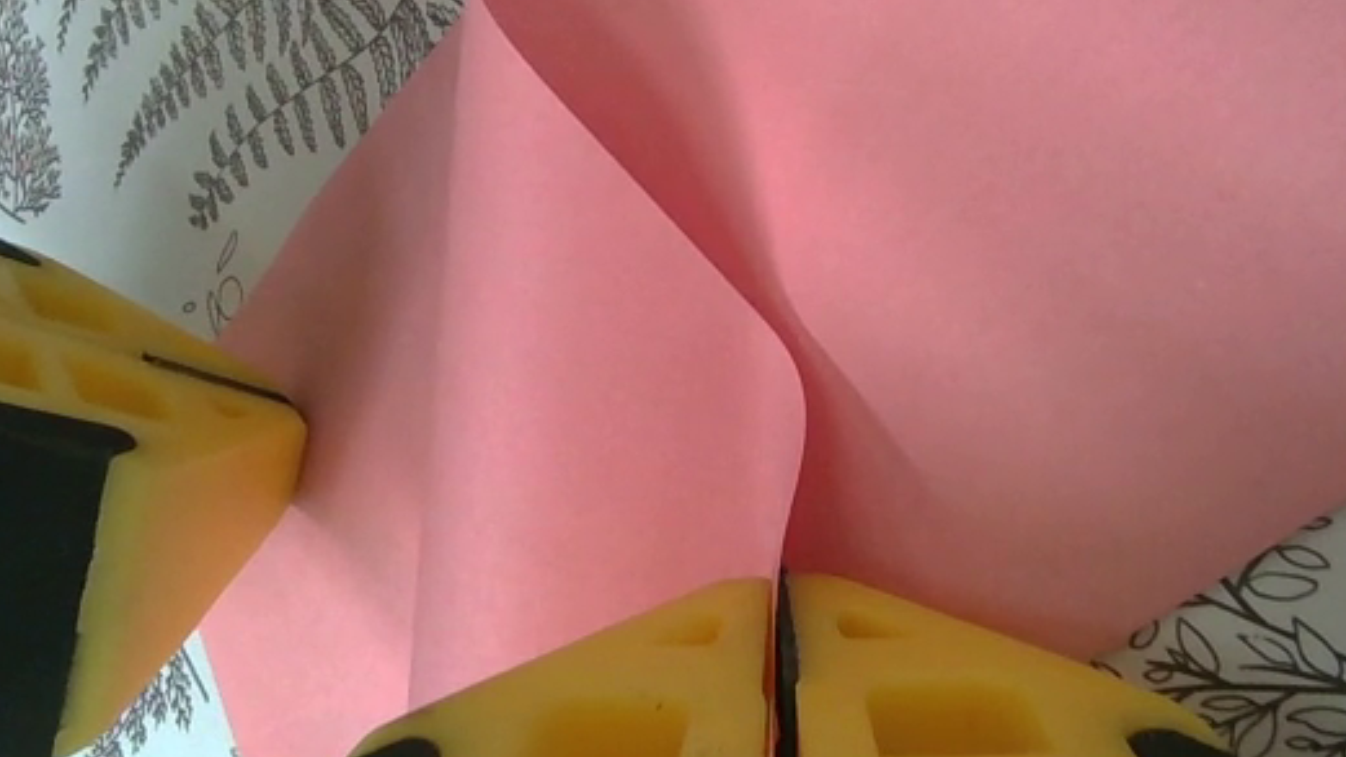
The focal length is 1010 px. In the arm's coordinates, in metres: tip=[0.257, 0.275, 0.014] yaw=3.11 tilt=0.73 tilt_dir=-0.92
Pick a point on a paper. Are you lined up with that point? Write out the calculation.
Paper: at (1094, 138)
Going straight down, the gripper lands at: (794, 614)
Offset right in the picture ≈ 0.031 m
Offset up in the picture ≈ 0.042 m
Picture right, in the arm's axes = (cos(yaw), sin(yaw)) = (cos(3.11), sin(3.11)) = (-1.000, 0.032)
Picture up, in the arm's axes = (-sin(yaw), cos(yaw)) = (-0.032, -1.000)
Move = offset right * picture right + offset up * picture up = 0.031 * (-1.000, 0.032) + 0.042 * (-0.032, -1.000) = (-0.032, -0.041) m
Target = tip + move = (0.257, 0.275) + (-0.032, -0.041) = (0.225, 0.234) m
Length of the move = sqrt((-0.032)^2 + (-0.041)^2) = 0.052 m
Lined up (within 0.02 m)? 0.052 >= 0.02, so no
